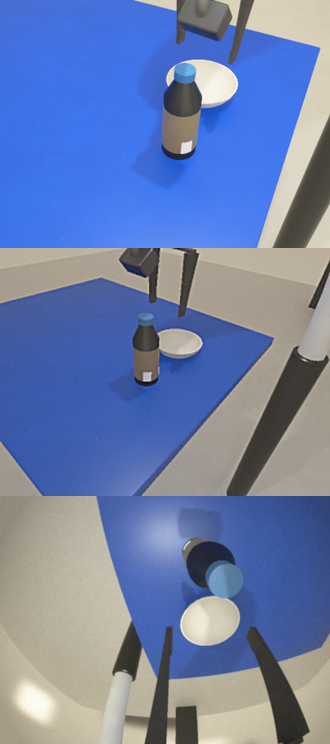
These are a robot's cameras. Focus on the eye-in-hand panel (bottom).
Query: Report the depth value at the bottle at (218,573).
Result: 9.5 centimeters
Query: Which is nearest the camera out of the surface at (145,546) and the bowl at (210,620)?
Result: The surface at (145,546)
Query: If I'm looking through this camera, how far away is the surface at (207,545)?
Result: 11.9 centimeters
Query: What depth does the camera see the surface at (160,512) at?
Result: 18.5 centimeters
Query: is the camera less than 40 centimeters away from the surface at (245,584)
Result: Yes
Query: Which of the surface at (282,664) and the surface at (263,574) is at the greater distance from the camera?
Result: The surface at (282,664)
